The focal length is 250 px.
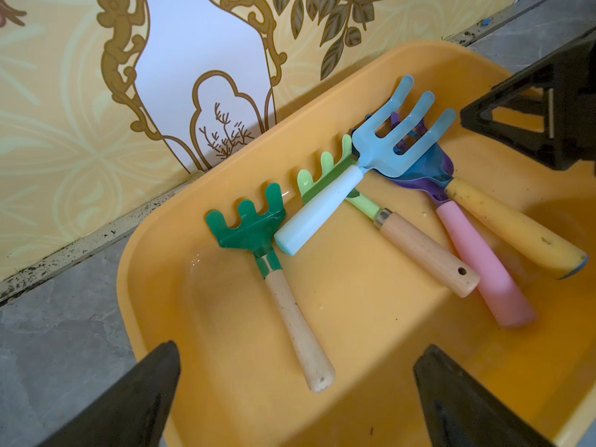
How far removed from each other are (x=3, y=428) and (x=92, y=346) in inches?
3.11

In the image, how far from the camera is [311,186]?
0.831 feet

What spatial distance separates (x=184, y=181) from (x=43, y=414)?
229mm

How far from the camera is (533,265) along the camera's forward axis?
8.52 inches

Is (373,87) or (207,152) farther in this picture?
(207,152)

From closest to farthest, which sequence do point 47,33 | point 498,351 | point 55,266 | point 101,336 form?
point 47,33 < point 498,351 < point 101,336 < point 55,266

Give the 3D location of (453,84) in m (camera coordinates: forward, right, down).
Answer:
(0.247, 0.153, -0.129)

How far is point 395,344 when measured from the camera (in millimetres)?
209

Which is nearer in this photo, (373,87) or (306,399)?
(306,399)

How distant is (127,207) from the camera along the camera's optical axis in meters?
0.284

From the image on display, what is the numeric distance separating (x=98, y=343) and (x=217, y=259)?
0.407 feet

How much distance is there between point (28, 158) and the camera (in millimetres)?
198

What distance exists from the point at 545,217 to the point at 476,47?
247 mm

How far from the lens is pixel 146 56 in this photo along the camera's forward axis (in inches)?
7.50

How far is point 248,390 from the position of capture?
20.4 centimetres

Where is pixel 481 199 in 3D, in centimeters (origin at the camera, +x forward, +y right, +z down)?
(22.0, 16.0, -1.9)

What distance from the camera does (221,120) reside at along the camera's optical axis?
26.7 centimetres
